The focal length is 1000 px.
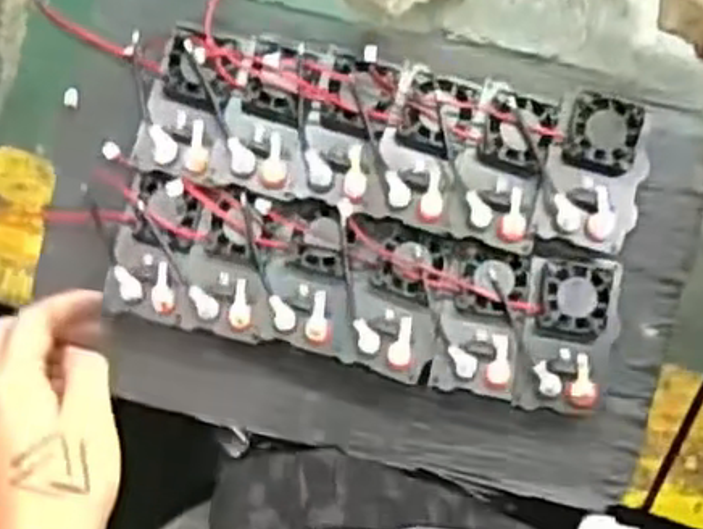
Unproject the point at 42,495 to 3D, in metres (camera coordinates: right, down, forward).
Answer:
(-0.137, 0.102, 0.434)

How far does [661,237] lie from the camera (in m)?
0.606

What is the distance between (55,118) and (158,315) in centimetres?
14.2

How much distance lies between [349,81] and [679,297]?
234mm

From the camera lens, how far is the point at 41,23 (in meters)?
0.624

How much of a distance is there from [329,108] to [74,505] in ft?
0.905

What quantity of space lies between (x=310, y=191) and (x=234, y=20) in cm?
11.4

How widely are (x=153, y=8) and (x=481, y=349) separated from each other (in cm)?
28.3

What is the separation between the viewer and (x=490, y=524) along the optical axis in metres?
0.607

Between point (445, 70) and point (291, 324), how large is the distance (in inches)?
6.86

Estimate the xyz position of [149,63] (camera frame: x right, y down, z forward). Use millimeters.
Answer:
(-123, -121, 609)

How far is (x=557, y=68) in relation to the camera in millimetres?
600

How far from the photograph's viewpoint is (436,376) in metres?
0.594

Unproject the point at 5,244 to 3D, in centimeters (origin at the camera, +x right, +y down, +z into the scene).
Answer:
(-22.1, -1.3, 63.2)

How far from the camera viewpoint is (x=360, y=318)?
592 mm

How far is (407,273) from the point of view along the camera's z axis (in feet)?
1.958

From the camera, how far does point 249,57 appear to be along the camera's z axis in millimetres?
599

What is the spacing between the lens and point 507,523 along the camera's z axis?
609 mm
